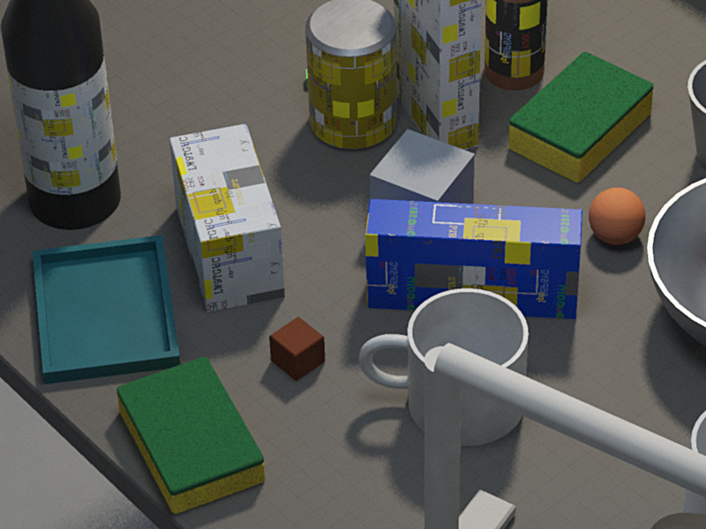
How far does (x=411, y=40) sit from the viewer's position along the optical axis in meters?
2.00

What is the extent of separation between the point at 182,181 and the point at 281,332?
0.493 ft

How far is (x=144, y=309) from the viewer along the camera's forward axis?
1910 mm

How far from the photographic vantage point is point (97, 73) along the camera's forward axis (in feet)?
6.19

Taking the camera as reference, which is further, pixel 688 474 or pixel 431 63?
pixel 431 63

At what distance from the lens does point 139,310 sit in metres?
1.91

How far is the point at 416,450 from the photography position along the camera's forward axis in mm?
1806

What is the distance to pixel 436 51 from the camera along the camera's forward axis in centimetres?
195.3

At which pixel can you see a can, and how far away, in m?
(351,73), 1.974 m

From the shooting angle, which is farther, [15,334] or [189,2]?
[189,2]

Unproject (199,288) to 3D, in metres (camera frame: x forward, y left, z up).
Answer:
(1.929, 0.121, -0.019)

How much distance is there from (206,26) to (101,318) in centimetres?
36.3

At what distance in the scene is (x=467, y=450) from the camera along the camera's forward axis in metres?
1.81

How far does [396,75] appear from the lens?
206.5cm

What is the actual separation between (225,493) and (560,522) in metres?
0.24

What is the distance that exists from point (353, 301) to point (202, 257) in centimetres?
13.0

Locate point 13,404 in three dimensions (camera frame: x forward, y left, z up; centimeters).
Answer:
(298.1, 41.5, -17.1)

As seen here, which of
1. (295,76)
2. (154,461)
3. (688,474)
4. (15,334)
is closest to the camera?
(688,474)
